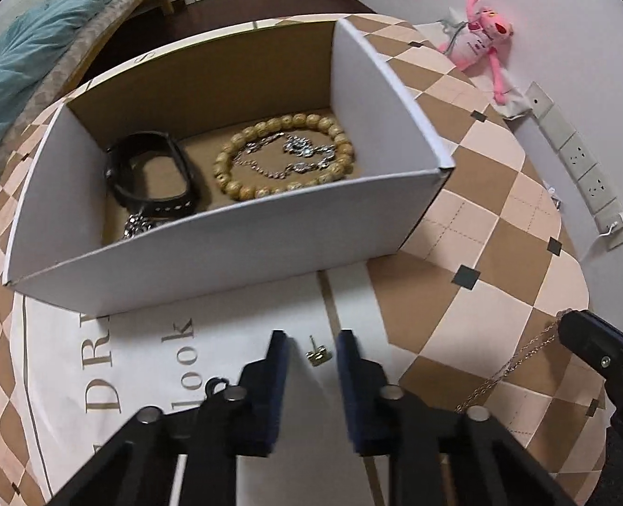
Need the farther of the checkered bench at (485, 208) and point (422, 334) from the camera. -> checkered bench at (485, 208)
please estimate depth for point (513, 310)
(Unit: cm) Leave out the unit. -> 13.1
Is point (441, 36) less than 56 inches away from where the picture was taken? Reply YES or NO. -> YES
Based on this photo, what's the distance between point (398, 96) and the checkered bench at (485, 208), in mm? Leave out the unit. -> 103
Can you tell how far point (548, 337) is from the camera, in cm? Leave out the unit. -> 12.4
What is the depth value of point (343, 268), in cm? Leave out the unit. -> 14.3
